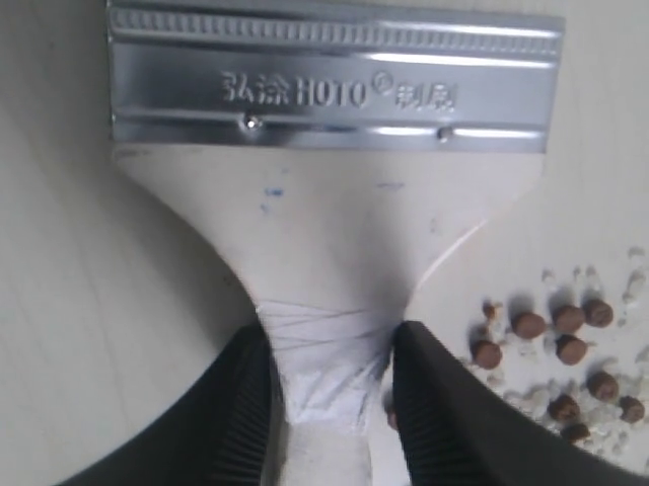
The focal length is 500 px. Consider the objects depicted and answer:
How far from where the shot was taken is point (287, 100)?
0.332ft

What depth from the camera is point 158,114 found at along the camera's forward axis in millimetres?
98

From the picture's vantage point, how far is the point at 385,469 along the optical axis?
6.3 cm

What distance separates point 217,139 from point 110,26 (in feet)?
0.09

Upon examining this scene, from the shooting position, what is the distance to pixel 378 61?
0.10 meters

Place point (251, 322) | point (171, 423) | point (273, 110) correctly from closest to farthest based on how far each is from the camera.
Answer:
point (171, 423), point (273, 110), point (251, 322)

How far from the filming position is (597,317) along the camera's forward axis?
0.13m

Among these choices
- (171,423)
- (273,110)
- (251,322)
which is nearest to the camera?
(171,423)

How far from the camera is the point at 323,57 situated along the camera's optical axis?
10.0 centimetres

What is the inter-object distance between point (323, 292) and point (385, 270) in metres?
0.01

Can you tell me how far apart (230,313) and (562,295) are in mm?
87

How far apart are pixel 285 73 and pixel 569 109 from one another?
0.231 ft

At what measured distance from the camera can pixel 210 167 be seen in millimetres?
103

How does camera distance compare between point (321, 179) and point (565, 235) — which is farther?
point (565, 235)

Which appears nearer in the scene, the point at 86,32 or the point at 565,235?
the point at 86,32

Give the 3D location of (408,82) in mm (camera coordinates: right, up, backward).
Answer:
(18, 29, -104)

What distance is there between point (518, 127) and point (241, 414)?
0.08 meters

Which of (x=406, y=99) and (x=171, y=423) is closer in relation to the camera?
(x=171, y=423)

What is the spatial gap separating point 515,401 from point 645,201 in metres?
0.06

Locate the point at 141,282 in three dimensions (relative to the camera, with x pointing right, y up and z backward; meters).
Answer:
(-0.042, -0.014, -0.117)

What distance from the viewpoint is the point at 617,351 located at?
0.461 ft

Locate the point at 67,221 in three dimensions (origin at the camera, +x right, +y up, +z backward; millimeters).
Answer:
(-56, 1, -112)

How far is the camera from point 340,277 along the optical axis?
0.366 ft
